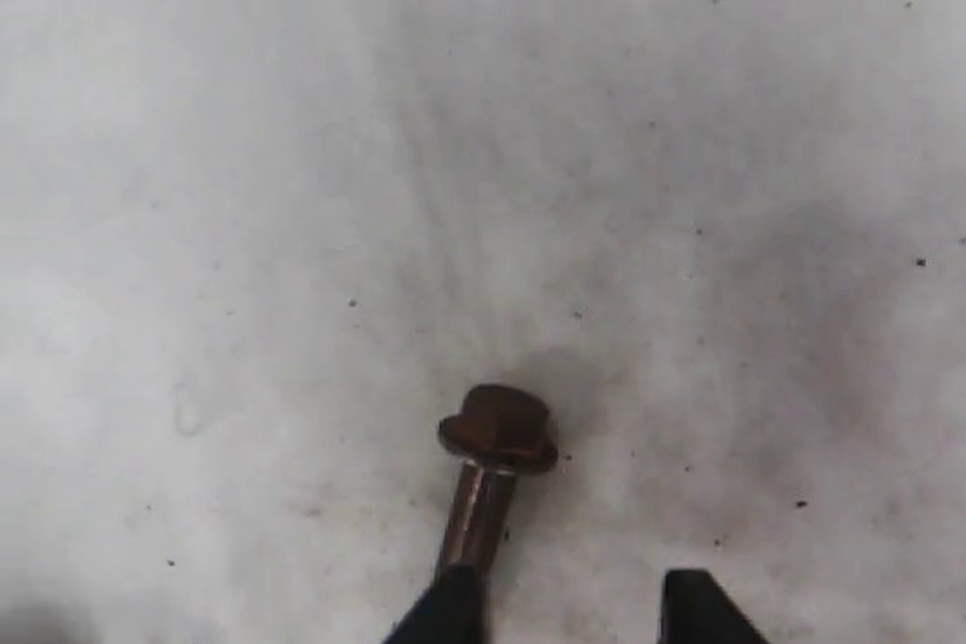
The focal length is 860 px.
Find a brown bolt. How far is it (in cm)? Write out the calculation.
Pixel: (497, 431)
Endpoints: (495, 553), (497, 385)
Size in pixels = √((497 − 495)² + (553 − 385)²) = 168 px
Physical size ≈ 2.9 cm
Distance = focal length × physical size ÷ size in pixels = 860 × 2.9 ÷ 168 = 14.8 cm
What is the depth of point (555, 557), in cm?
15.4
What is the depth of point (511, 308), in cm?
15.0
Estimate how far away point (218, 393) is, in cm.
17.1
